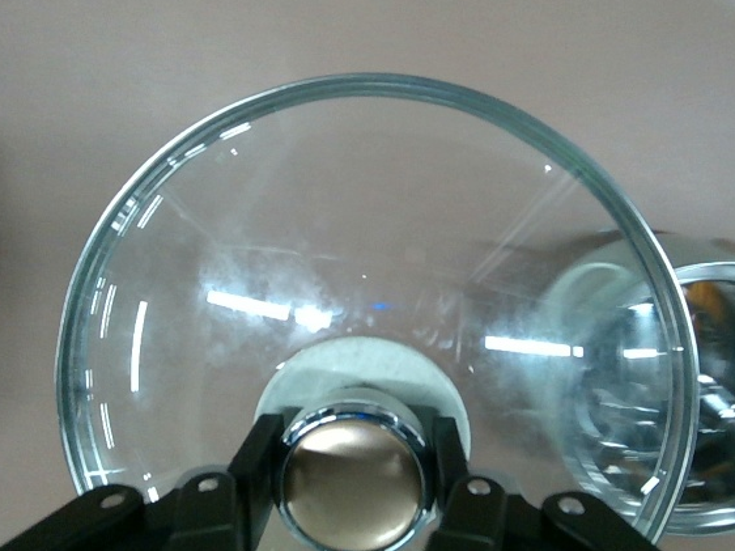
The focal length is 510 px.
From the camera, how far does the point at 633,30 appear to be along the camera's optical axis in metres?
0.454

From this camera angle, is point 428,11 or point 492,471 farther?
point 428,11

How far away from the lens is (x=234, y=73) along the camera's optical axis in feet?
1.614

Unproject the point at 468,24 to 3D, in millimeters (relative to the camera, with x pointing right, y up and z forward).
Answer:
(95, 235, 465)

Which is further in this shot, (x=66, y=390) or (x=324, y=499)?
(x=66, y=390)

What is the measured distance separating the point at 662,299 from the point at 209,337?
0.591ft

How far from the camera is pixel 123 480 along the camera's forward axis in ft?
0.672

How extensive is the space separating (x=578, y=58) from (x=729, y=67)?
140 mm

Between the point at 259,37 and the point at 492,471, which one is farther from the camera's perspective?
the point at 259,37

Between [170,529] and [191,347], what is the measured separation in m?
0.118

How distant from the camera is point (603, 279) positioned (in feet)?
0.697

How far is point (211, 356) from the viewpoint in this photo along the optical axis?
22.0cm

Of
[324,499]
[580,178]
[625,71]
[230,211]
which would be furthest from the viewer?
[625,71]

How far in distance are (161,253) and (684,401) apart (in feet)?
0.675

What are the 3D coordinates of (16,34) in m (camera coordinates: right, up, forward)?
(-0.341, 0.234, 0.501)

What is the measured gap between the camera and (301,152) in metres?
0.212

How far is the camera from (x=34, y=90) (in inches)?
20.15

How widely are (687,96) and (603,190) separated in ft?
1.256

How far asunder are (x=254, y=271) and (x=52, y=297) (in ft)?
1.489

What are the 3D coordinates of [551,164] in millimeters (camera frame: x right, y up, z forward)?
(68, 41, 184)

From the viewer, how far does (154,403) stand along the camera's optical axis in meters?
0.215

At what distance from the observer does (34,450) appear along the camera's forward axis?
607 millimetres

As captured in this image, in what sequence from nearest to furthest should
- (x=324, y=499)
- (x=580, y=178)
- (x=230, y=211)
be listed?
(x=324, y=499)
(x=580, y=178)
(x=230, y=211)
